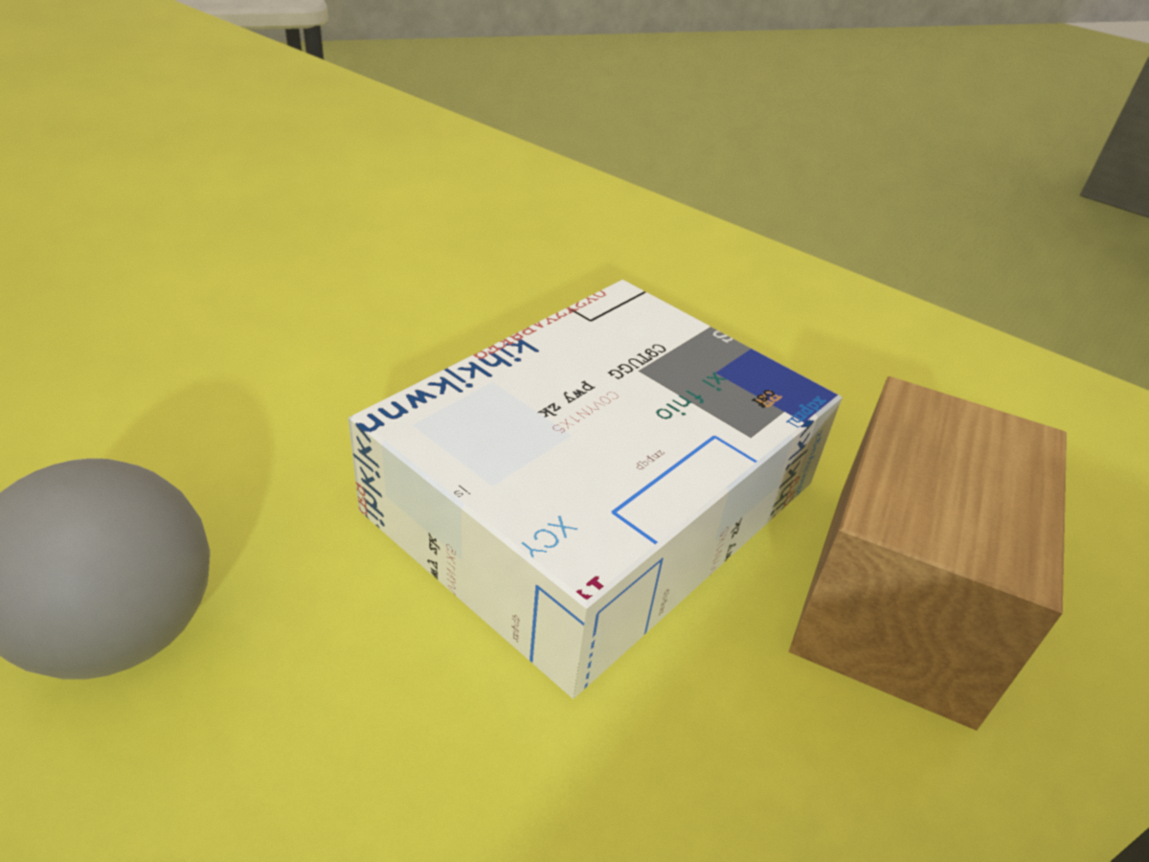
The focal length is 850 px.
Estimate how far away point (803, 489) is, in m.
0.216
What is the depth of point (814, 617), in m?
0.169
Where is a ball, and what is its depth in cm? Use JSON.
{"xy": [96, 568], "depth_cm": 13.9}
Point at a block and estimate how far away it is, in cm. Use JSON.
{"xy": [940, 554], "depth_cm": 15.1}
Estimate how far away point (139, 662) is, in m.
0.153
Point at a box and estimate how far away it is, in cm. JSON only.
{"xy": [589, 471], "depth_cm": 17.2}
